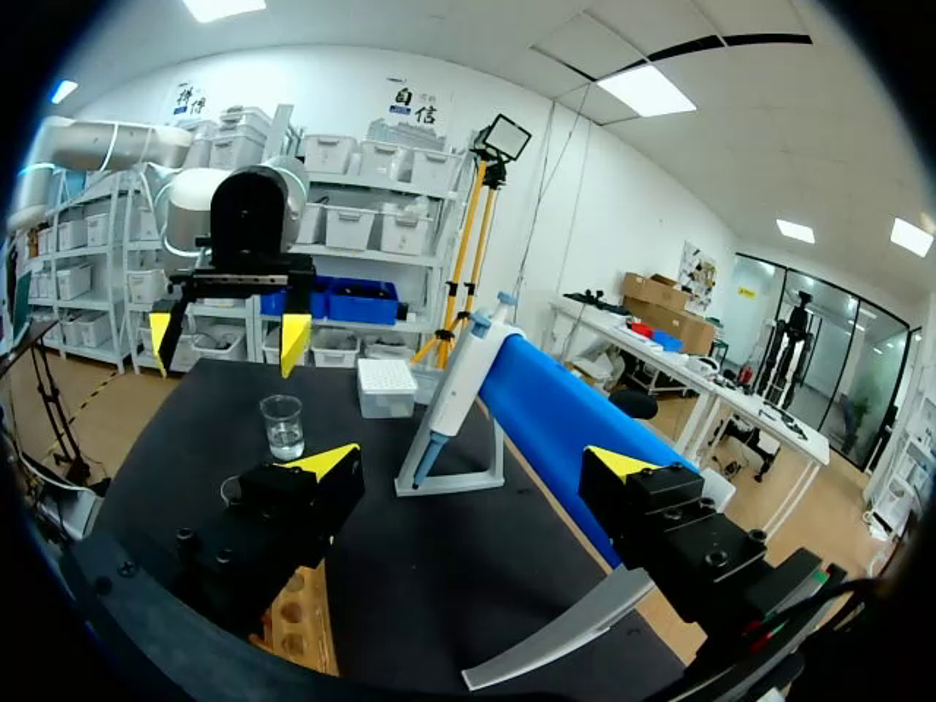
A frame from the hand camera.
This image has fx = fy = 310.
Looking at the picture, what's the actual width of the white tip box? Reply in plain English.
Measured across, the white tip box comes to 11.2 cm.
